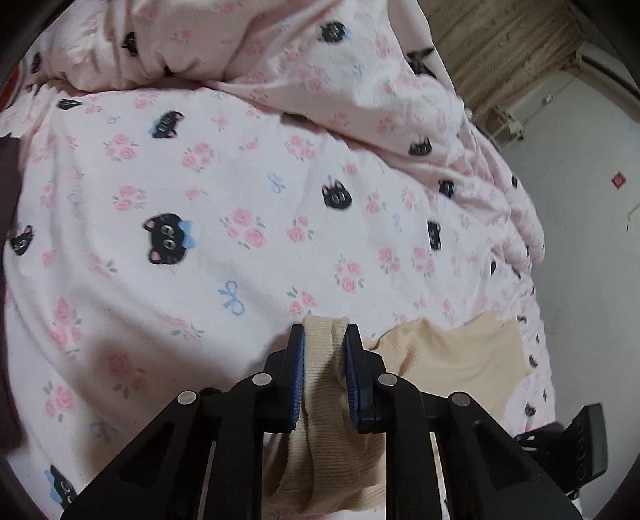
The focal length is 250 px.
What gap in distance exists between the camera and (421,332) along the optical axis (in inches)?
7.08

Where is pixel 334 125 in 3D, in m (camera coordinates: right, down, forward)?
(0.013, -0.140, 0.207)

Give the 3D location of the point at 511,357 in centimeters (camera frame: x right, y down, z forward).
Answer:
(30.0, 13.6, 28.3)

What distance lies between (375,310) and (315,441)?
10.7cm

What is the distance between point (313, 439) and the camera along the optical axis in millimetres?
97

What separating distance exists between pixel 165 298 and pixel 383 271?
163 mm

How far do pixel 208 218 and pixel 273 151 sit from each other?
0.285 ft

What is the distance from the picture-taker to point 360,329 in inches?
6.44

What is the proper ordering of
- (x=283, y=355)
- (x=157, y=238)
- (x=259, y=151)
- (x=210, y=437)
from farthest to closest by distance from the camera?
(x=259, y=151) > (x=157, y=238) > (x=283, y=355) > (x=210, y=437)

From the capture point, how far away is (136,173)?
0.428 feet

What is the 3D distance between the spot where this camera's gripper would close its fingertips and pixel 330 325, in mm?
11

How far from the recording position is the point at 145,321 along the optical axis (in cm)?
8.9

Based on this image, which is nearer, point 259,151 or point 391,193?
point 259,151

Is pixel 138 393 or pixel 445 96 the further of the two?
pixel 445 96

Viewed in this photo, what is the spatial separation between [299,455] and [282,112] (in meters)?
0.26

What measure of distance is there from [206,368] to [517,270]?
54.1 centimetres

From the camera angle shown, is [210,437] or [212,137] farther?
[212,137]

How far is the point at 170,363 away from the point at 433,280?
23.2 centimetres

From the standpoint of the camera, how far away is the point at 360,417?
0.07 meters

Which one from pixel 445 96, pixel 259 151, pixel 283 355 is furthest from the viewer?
pixel 445 96

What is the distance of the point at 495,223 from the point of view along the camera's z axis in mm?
332

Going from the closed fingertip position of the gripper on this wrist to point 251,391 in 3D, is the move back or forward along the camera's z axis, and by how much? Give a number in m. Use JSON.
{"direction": "back", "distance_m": 0.060}

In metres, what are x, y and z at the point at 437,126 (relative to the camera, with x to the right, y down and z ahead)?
(0.133, -0.165, 0.224)

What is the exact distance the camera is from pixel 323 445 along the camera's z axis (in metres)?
0.10

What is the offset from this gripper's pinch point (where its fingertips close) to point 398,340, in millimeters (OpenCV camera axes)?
(56, 15, 35)

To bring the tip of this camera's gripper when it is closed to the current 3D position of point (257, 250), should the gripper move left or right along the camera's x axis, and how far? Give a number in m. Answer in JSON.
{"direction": "left", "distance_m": 0.040}

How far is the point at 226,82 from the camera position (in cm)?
20.1
